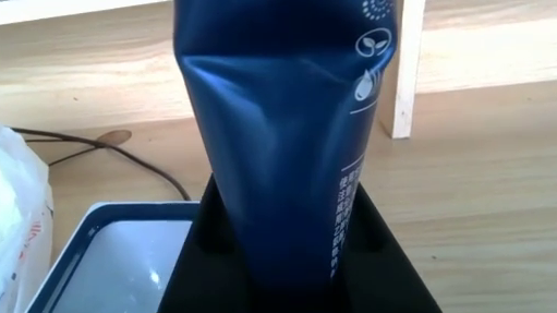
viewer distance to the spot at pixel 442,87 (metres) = 0.473
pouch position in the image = 287,105
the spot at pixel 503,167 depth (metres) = 0.325
